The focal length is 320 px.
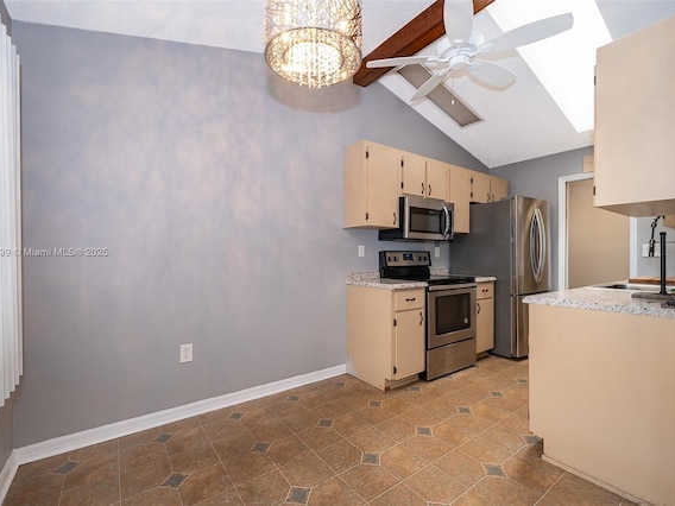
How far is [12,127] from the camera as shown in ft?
4.92

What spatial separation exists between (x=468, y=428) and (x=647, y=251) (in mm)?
2620

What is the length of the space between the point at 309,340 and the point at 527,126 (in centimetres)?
327

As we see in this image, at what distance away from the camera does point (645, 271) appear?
3.22 metres

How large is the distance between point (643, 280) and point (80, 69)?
4.23 meters

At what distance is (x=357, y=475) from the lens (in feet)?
5.39

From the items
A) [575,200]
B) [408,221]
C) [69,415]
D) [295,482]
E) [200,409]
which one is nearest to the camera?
[295,482]

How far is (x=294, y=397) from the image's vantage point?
8.38 feet

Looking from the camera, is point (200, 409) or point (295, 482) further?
point (200, 409)

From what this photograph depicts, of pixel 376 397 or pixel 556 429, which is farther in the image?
pixel 376 397

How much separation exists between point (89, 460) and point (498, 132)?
4.63 metres

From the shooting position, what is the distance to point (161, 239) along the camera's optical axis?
7.16ft

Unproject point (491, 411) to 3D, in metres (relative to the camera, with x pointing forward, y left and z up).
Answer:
(2.29, -1.10, -1.13)

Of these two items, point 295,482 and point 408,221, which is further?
point 408,221

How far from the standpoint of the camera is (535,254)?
3.51 meters

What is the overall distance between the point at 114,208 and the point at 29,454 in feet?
4.78

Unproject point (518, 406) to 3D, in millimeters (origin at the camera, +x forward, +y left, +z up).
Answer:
(2347, -1320, -1122)

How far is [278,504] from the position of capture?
1459 mm

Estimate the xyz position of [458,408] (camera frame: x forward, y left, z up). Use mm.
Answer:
(2349, -880, -1132)

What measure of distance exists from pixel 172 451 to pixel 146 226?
4.58 feet

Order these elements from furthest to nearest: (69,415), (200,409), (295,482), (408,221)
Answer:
(408,221) > (200,409) > (69,415) > (295,482)

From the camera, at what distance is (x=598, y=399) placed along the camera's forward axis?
1558 mm

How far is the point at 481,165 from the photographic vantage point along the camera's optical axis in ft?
14.7
